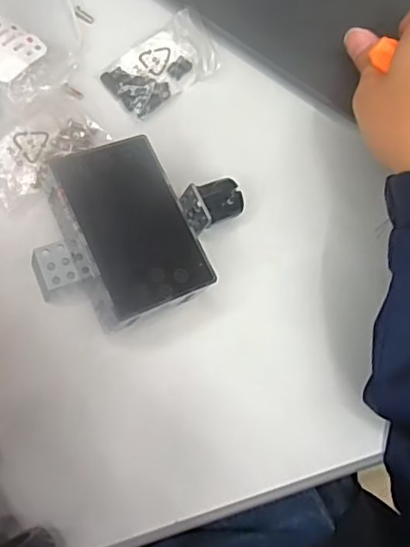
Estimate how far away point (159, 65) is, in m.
0.339
